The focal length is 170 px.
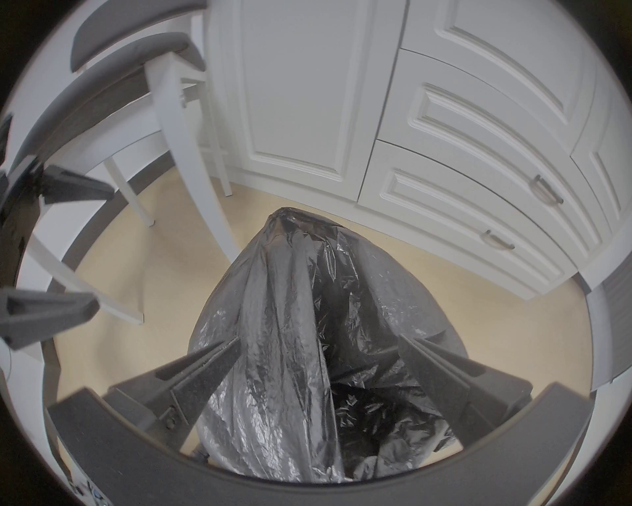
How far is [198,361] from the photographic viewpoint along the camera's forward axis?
0.06 meters

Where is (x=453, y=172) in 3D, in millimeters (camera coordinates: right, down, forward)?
(284, -165, 272)

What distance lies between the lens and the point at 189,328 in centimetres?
31.7

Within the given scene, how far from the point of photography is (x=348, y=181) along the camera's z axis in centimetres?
41.1

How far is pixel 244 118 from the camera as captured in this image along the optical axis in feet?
1.20

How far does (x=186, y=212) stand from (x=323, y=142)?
52.7cm

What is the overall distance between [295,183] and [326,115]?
0.744ft

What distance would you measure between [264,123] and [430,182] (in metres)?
0.43

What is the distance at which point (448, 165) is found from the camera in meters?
0.27

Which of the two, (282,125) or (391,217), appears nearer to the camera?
(282,125)

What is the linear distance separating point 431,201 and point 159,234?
0.83m

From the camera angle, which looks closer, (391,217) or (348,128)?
(348,128)

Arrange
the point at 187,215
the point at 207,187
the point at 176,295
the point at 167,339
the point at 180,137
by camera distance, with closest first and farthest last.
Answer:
the point at 180,137 → the point at 207,187 → the point at 167,339 → the point at 176,295 → the point at 187,215

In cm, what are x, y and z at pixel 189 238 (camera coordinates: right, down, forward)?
(-39.8, -4.8, 46.0)

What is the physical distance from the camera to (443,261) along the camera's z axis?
1.507ft

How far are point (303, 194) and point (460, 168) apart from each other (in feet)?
1.37

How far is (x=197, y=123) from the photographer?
41.5cm

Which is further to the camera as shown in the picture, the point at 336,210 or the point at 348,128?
the point at 336,210

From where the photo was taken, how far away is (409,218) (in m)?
0.41

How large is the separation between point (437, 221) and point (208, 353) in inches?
19.37

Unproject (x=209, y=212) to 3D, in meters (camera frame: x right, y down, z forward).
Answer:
(-0.143, -0.055, 0.203)

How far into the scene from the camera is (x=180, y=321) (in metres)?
0.32

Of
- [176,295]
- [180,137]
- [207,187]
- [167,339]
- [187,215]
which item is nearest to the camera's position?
[180,137]
